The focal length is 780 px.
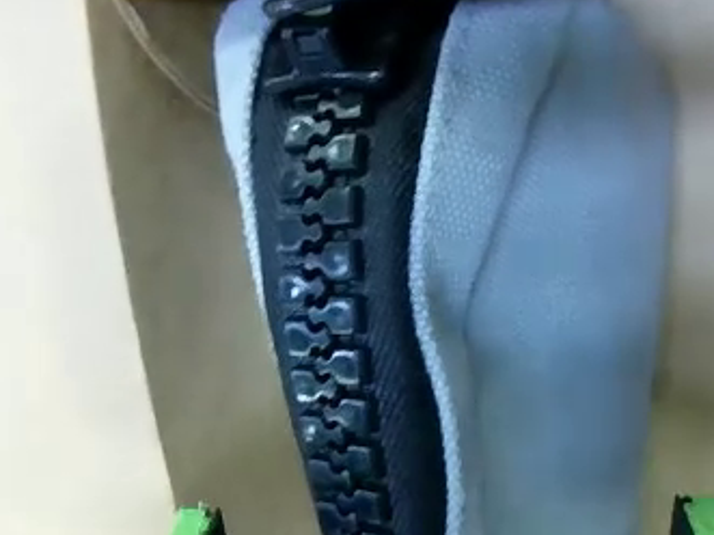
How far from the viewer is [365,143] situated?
0.374 ft

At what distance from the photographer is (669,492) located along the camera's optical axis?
7.59 inches

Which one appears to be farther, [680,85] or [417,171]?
[680,85]

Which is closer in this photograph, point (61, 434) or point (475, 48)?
point (475, 48)

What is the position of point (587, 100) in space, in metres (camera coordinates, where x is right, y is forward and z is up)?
(0.038, 0.127, 0.029)

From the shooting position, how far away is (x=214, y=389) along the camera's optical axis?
171 mm

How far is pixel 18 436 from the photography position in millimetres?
168

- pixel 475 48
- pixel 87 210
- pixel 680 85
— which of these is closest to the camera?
pixel 475 48

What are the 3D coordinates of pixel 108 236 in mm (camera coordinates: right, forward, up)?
(-48, 147, 6)

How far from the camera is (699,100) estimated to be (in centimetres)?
16.9

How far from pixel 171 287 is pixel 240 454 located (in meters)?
0.044

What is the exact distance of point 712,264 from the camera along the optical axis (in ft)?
0.578

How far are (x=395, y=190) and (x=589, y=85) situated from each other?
4.1 centimetres

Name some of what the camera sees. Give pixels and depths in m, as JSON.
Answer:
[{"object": "grey pencil case", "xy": [546, 287], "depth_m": 0.132}]

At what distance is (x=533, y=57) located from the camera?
0.379ft

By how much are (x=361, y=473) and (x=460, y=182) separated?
0.156 ft

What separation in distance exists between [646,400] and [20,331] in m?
0.139

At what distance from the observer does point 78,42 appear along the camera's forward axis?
14.0 centimetres
